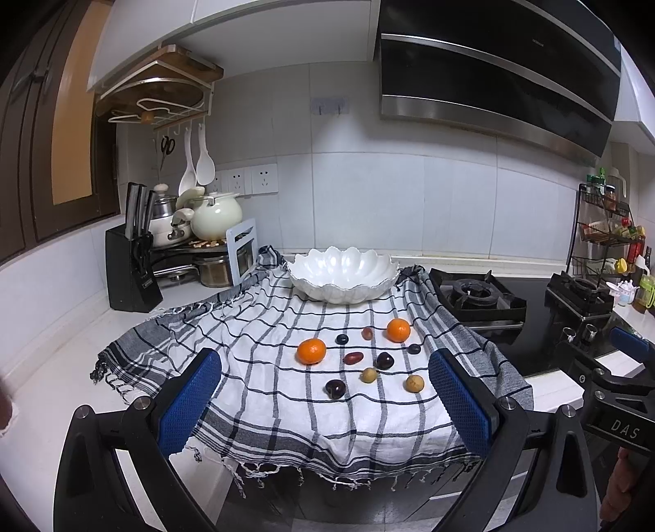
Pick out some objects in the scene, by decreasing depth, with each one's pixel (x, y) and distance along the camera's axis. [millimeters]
- white scalloped bowl: [334, 276], 707 mm
- stainless steel saucepan: [214, 271], 655 mm
- cream enamel pot: [210, 216], 613 mm
- black knife block: [132, 285], 502 mm
- black gas stove: [527, 323], 428 mm
- orange tangerine: [398, 330], 425 mm
- dark blueberry: [351, 358], 385 mm
- orange tangerine: [310, 351], 378 mm
- dark blueberry: [384, 361], 366 mm
- yellow-green round fruit: [369, 375], 341 mm
- dark blueberry: [335, 388], 317 mm
- black white checkered cloth: [332, 391], 316 mm
- yellow-green round fruit: [415, 383], 313 mm

